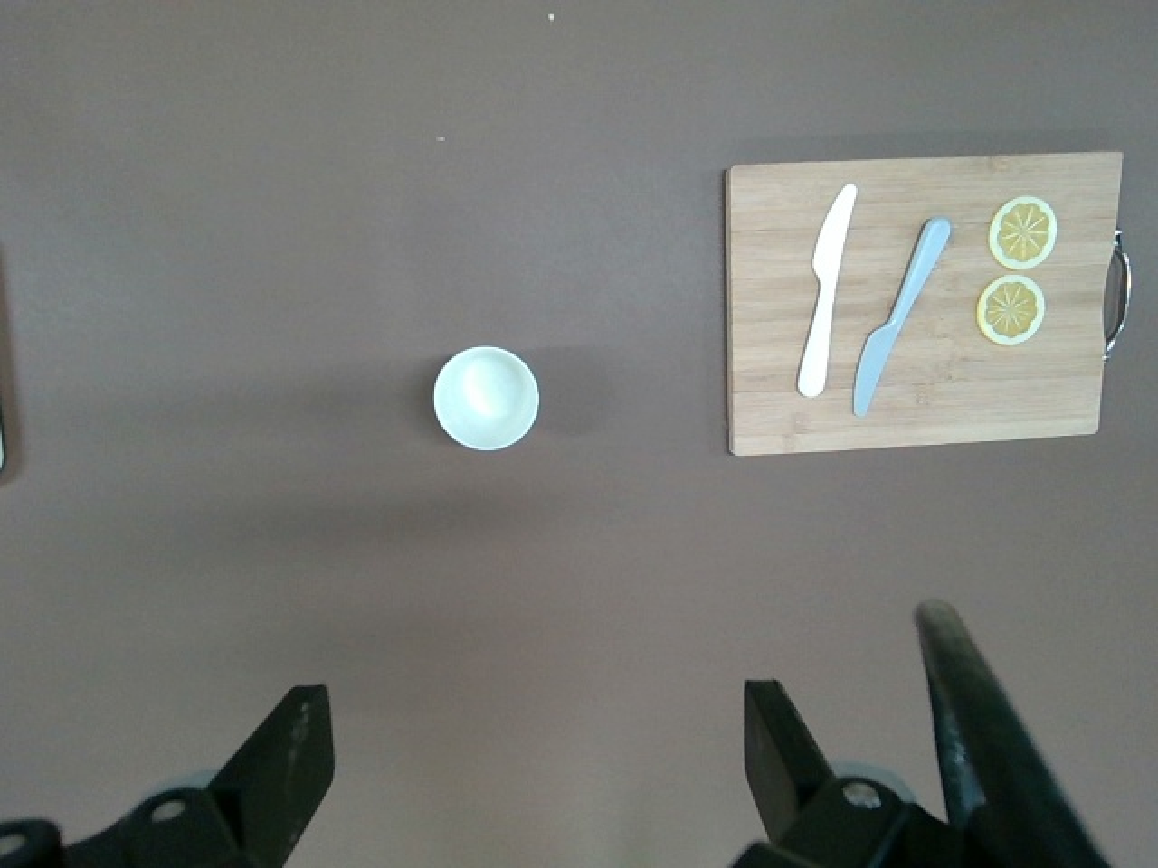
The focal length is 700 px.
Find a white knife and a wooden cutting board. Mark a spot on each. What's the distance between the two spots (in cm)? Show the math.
White knife: pixel (829, 243), depth ≈ 56.9 cm
Wooden cutting board: pixel (954, 387), depth ≈ 59.9 cm
Difference across the image ≈ 16.6 cm
Depth difference = 59.9 - 56.9 = 3.0 cm
Straight-line distance = sqrt(difference across the image^2 + depth difference^2) = sqrt(16.6^2 + 3.0^2) = 16.9 cm
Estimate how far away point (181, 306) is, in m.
0.564
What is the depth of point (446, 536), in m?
0.610
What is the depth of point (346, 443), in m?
0.591
